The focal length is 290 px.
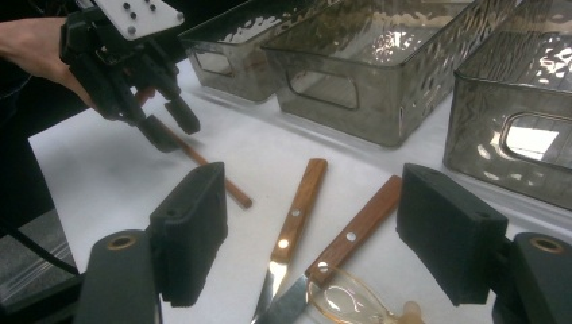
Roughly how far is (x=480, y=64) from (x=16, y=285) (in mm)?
1545

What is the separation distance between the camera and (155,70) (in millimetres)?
291

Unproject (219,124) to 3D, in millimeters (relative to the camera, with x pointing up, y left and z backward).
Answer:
(45, 80, -353)

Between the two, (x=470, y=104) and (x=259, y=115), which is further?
(x=259, y=115)

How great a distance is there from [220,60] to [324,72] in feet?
0.555

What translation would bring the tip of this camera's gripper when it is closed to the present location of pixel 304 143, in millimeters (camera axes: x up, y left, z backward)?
(24, -9, -174)

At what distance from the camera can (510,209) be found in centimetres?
18.6

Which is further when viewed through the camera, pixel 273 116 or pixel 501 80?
pixel 273 116

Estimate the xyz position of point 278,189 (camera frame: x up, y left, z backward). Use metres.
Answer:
(-0.023, 0.006, -0.249)

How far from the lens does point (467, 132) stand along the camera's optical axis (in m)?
0.188

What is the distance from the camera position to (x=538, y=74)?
10.95 inches

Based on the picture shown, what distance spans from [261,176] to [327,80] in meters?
0.122

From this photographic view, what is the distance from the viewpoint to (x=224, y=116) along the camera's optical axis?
36.5cm

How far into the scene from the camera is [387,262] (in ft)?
0.590

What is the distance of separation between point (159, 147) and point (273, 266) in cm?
18.1

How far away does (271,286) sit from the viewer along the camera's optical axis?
18.1 cm

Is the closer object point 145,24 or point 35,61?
point 145,24

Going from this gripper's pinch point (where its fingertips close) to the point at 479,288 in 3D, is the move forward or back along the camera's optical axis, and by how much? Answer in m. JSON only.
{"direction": "back", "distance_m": 0.040}

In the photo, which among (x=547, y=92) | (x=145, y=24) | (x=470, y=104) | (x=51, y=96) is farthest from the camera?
(x=51, y=96)

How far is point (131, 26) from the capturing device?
9.08 inches

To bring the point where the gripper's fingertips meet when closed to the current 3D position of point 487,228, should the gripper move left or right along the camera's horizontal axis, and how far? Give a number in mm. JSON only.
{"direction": "right", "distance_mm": 38}

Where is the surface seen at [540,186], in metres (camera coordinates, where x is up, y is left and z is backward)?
(-0.015, -0.154, -0.176)

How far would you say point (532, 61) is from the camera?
296mm

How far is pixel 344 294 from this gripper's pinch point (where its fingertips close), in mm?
95

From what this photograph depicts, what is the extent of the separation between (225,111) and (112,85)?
0.139 metres

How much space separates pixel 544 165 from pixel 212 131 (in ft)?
0.973

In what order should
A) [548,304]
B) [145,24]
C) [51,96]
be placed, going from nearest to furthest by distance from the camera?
[548,304] < [145,24] < [51,96]
